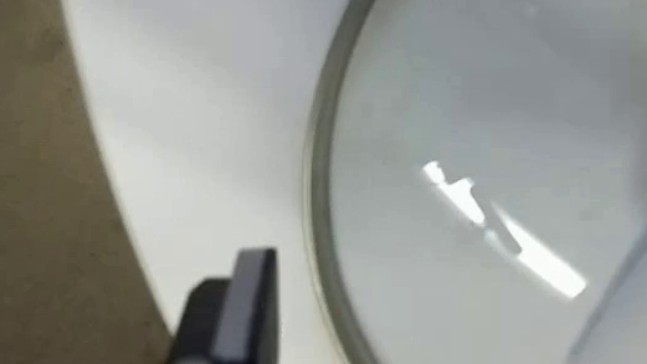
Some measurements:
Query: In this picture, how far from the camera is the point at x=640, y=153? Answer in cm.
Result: 25.1 cm.
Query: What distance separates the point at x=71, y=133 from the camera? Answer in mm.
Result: 1037 mm.
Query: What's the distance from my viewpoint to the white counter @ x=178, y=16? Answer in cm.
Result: 25.1 cm.
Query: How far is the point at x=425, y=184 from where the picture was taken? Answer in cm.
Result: 26.1 cm.
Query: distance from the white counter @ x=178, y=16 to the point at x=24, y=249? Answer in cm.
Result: 90.6 cm.
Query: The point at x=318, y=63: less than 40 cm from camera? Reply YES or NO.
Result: YES.
